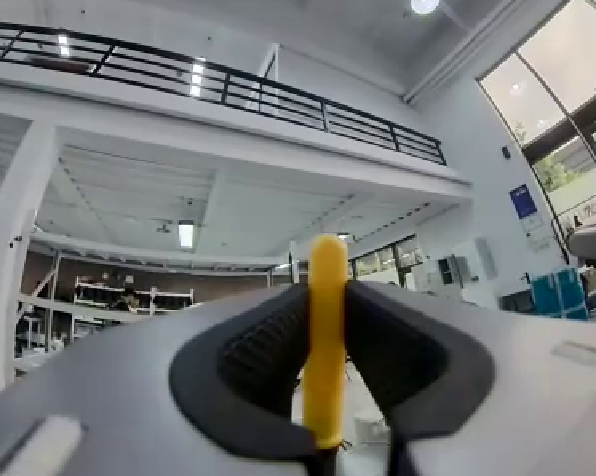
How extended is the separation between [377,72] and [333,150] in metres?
3.027

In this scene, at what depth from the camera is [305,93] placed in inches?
107.10

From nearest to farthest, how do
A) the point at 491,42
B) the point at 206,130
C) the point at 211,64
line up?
the point at 206,130 < the point at 211,64 < the point at 491,42

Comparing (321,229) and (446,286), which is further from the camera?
(321,229)

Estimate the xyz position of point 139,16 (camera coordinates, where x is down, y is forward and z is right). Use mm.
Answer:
(-4160, 3125, -3483)

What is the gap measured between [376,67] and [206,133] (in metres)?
4.052

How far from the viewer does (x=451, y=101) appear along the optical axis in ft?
12.082

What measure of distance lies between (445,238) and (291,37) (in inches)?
181.41

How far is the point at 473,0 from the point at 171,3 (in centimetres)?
551.8

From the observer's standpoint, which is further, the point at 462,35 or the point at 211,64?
the point at 462,35

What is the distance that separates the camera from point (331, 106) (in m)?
2.926

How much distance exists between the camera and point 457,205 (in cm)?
382.0

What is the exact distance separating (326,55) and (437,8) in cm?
276.2

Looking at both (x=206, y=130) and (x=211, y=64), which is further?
(x=211, y=64)

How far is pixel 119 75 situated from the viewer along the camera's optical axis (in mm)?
1924

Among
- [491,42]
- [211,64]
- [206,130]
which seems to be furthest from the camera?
[491,42]

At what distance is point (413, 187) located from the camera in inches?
112.72

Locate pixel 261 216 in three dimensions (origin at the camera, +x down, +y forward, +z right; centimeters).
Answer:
(-33.9, 394.1, -60.0)

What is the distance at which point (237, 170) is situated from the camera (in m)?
2.103

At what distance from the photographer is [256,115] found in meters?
2.014

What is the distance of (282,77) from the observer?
117.21 inches

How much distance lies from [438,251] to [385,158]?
2.600 metres

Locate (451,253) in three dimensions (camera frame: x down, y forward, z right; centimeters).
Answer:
(37.8, 368.5, 255.7)
